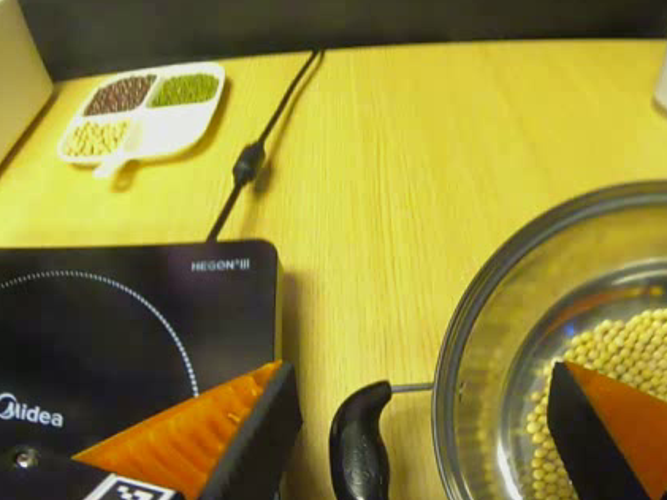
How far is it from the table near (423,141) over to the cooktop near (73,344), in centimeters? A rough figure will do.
about 30 centimeters
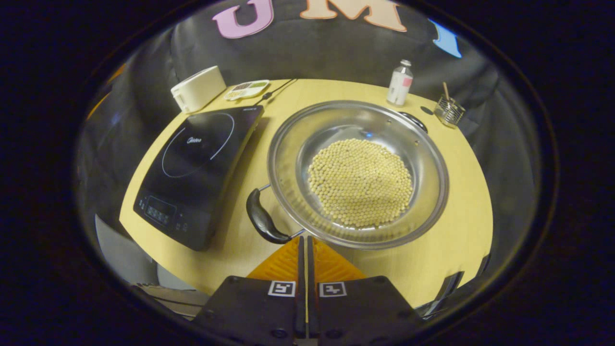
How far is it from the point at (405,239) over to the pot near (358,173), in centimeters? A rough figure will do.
about 15 centimeters
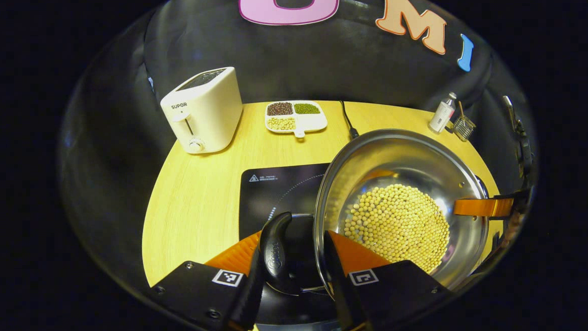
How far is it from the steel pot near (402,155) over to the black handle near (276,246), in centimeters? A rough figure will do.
about 21 centimeters
